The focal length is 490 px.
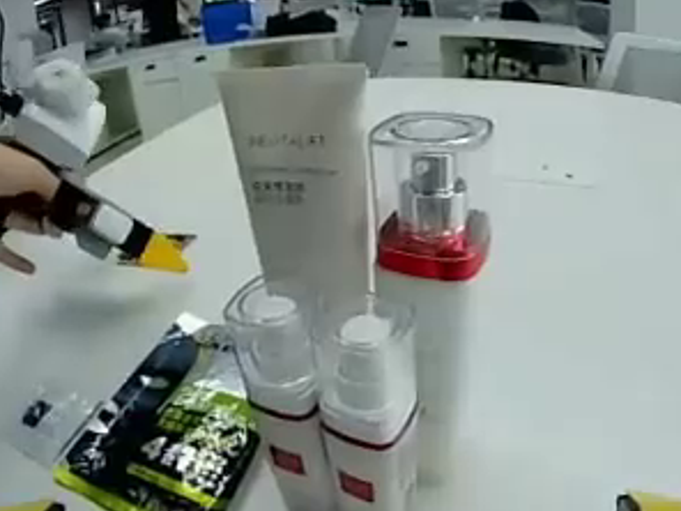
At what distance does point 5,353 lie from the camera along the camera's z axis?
346 mm

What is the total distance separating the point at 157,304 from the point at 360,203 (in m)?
0.266

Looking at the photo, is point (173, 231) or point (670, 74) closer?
point (173, 231)

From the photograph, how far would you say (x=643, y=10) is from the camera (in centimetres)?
204.4

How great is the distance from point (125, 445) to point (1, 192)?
7.80 inches

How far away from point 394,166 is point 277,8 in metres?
3.383

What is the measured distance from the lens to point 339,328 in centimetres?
14.9

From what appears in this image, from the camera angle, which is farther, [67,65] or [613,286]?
[613,286]

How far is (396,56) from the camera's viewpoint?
7.397 feet

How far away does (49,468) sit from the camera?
0.241 meters

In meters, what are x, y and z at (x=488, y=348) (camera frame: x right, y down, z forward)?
(0.096, 0.060, 0.302)

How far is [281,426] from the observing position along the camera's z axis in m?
0.169

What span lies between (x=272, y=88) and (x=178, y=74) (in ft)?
9.498

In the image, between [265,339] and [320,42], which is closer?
[265,339]

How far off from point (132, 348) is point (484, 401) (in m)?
0.252

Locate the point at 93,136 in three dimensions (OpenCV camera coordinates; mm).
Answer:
(-192, -95, 337)

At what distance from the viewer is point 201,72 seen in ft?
8.659

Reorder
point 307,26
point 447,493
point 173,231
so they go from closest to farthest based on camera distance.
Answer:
point 447,493 < point 173,231 < point 307,26

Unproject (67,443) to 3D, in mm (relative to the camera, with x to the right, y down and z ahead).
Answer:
(-175, 117, 259)

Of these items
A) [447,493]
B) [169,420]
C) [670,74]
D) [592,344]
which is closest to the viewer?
[447,493]

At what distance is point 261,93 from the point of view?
6.76 inches

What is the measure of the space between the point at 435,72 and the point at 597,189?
2.040 metres

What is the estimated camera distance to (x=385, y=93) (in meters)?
0.992
